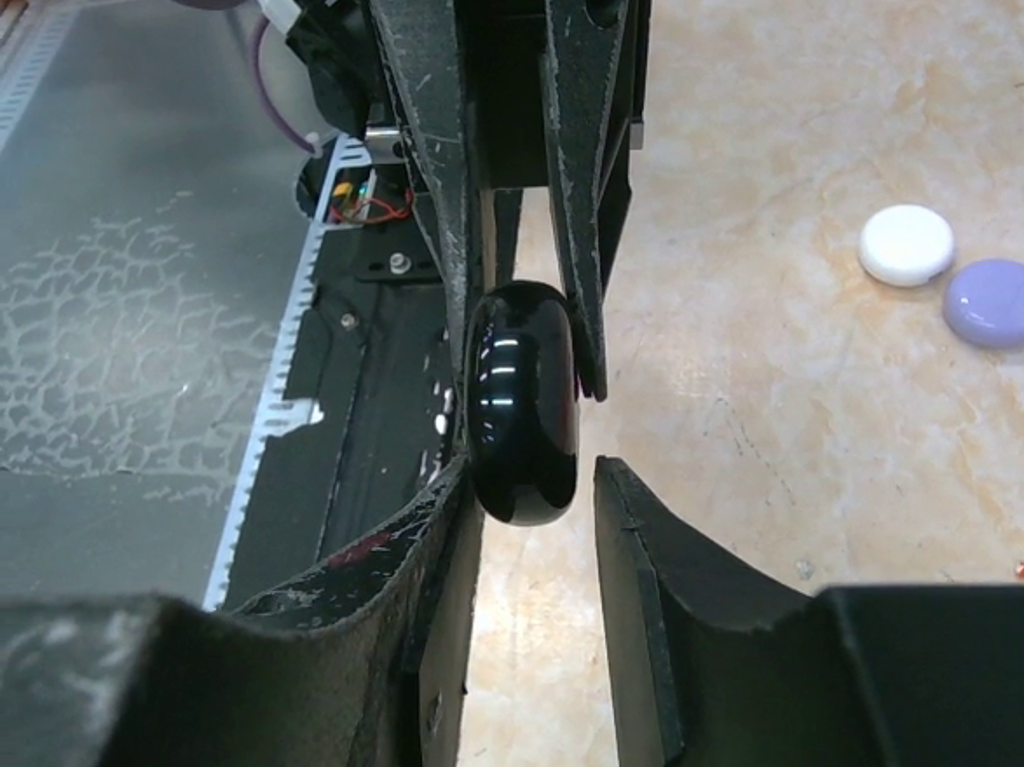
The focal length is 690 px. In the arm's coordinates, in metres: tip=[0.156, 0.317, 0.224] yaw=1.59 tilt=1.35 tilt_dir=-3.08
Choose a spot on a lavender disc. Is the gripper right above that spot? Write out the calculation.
Lavender disc: pixel (998, 302)
Where the gripper would land: (540, 471)
Error right in the image ~ 0.199 m
Error up in the image ~ 0.142 m
Image right, in the arm's axes = (cos(yaw), sin(yaw)) = (cos(1.59), sin(1.59)) = (-0.019, 1.000)
Image up, in the arm's axes = (-sin(yaw), cos(yaw)) = (-1.000, -0.019)
Move = error right * image right + error up * image up = 0.199 * (-0.019, 1.000) + 0.142 * (-1.000, -0.019) = (-0.146, 0.196) m
New position = tip + move = (0.156, 0.317) + (-0.146, 0.196) = (0.010, 0.513) m
Distance to move = sqrt((-0.146)**2 + 0.196**2) = 0.244 m
Lined up (within 0.02 m)? 0.244 >= 0.02, so no
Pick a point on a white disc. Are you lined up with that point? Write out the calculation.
White disc: pixel (906, 244)
Where the gripper would land: (540, 471)
Error right in the image ~ 0.164 m
Error up in the image ~ 0.183 m
Image right, in the arm's axes = (cos(yaw), sin(yaw)) = (cos(1.59), sin(1.59)) = (-0.019, 1.000)
Image up, in the arm's axes = (-sin(yaw), cos(yaw)) = (-1.000, -0.019)
Move = error right * image right + error up * image up = 0.164 * (-0.019, 1.000) + 0.183 * (-1.000, -0.019) = (-0.186, 0.161) m
New position = tip + move = (0.156, 0.317) + (-0.186, 0.161) = (-0.030, 0.478) m
Distance to move = sqrt((-0.186)**2 + 0.161**2) = 0.246 m
Lined up (within 0.02 m)? 0.246 >= 0.02, so no
